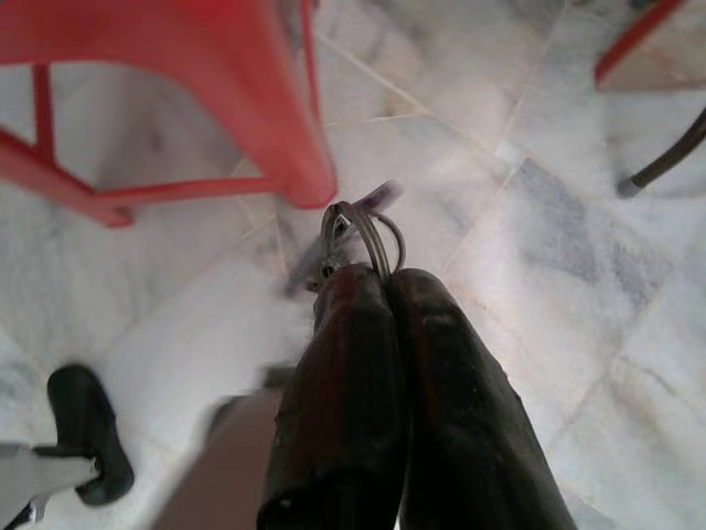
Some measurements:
Q: Which is more close to camera, the red plastic stool at pixel column 299, row 123 or the marble floor at pixel column 573, row 254? Return JSON.
A: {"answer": "red plastic stool"}
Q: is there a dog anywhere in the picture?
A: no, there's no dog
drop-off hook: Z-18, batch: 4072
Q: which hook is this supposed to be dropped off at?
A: it should go to hook Z-18.
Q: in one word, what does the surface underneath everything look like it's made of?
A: marble
Q: Is the camera closer to the surface at column 523, row 188 than to the surface at column 210, row 75? Return JSON.
A: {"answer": false}
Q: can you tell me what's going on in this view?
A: two dark gripper fingers are reaching down and seem to be holding some metal rings with something blurry attached. below is a pale marble-look floor, with a red plastic stool at the upper left and part of another red thing at the upper right. there's also a black foot-shaped object at the lower left.
